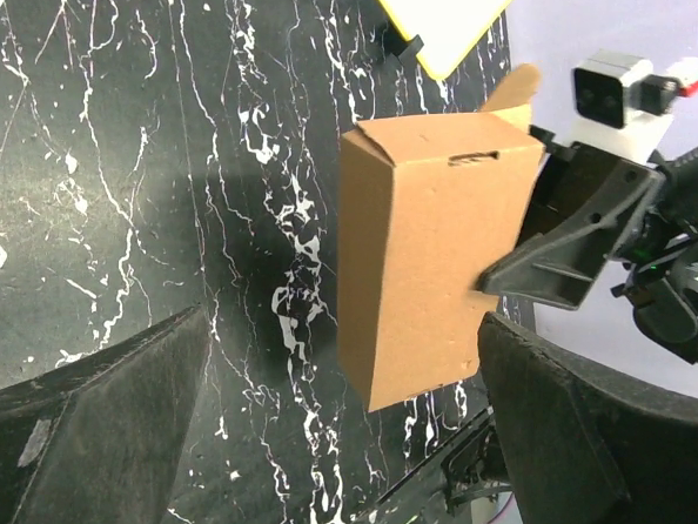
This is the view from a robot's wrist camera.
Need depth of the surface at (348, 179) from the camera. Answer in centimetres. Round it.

approximately 24 cm

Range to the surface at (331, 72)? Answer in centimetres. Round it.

approximately 40 cm

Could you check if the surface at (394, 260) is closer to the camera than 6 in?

no

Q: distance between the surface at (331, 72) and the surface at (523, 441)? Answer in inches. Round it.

approximately 14 in

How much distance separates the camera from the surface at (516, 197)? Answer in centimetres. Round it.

approximately 26 cm

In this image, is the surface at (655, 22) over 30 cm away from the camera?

yes

